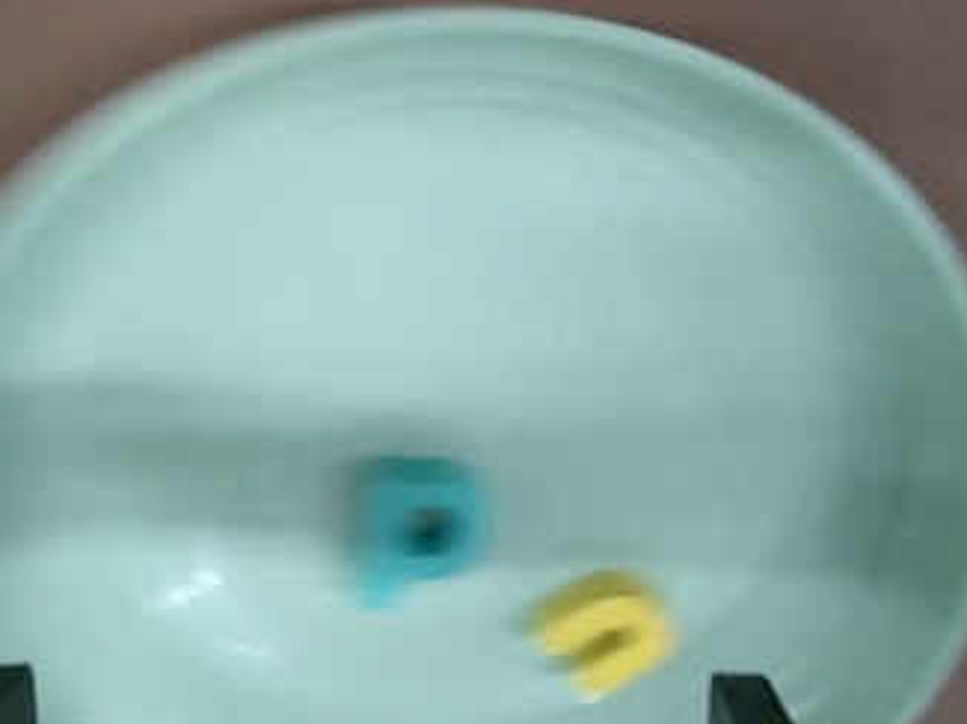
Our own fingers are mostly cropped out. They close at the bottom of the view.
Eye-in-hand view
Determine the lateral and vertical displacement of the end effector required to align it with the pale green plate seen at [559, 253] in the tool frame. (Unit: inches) 1.2 in to the right, 2.3 in up
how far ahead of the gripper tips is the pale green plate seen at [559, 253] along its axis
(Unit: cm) 4.9 cm
